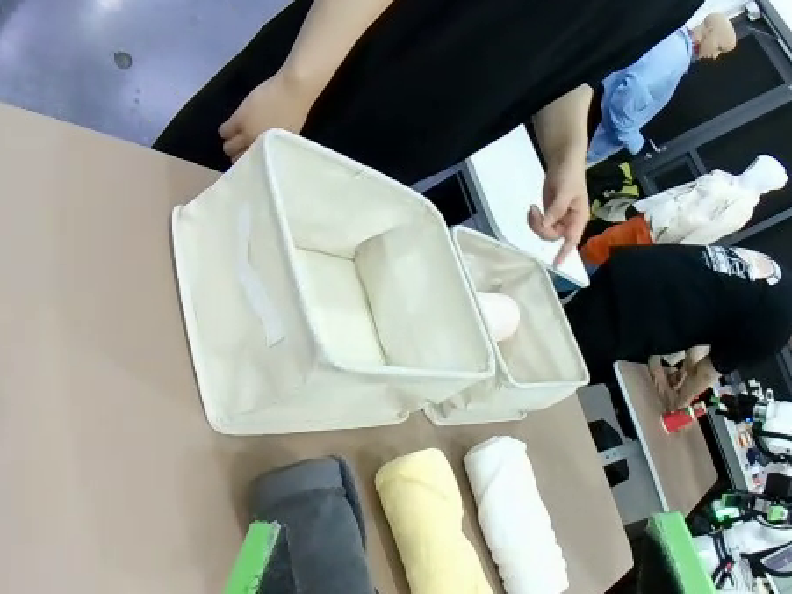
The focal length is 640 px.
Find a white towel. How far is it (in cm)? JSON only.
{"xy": [517, 524], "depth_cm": 73.5}
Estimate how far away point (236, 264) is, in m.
0.49
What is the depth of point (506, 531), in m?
0.73
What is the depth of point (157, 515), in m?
0.41
